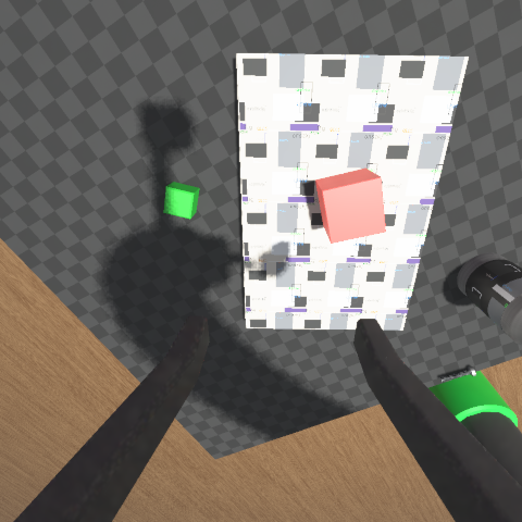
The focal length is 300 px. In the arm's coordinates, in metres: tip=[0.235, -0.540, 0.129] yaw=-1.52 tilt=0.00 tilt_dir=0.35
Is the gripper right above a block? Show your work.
Block: at (351, 204)
Going straight down, the gripper lands at: (279, 233)
Gap right in the image ≈ 0.051 m
Gap up in the image ≈ 0.037 m
Image right, in the arm's axes = (cos(yaw), sin(yaw)) = (cos(-1.52), sin(-1.52)) = (0.051, -0.999)
Image up, in the arm's axes = (-sin(yaw), cos(yaw)) = (0.999, 0.051)
Move = gap right × image right + gap up × image up = 0.051 × (0.051, -0.999) + 0.037 × (0.999, 0.051) = (0.040, -0.049) m
Target = tip + move = (0.235, -0.540) + (0.040, -0.049) = (0.275, -0.589) m
Length of the move = √(0.040² + (-0.049)²) = 0.063 m
Lined up (within 0.02 m)? 0.063 ≥ 0.02, so no
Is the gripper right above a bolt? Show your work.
Bolt: at (459, 373)
Going straight down, the gripper lands at: (279, 233)
Gap right in the image ≈ 0.214 m
Gap up in the image ≈ -0.174 m
Image right, in the arm's axes = (cos(yaw), sin(yaw)) = (cos(-1.52), sin(-1.52)) = (0.051, -0.999)
Image up, in the arm's axes = (-sin(yaw), cos(yaw)) = (0.999, 0.051)
Move = gap right × image right + gap up × image up = 0.214 × (0.051, -0.999) + (-0.174) × (0.999, 0.051) = (-0.163, -0.223) m
Target = tip + move = (0.235, -0.540) + (-0.163, -0.223) = (0.072, -0.763) m
Length of the move = √((-0.163)² + (-0.223)²) = 0.276 m
Lined up (within 0.02 m)? 0.276 ≥ 0.02, so no
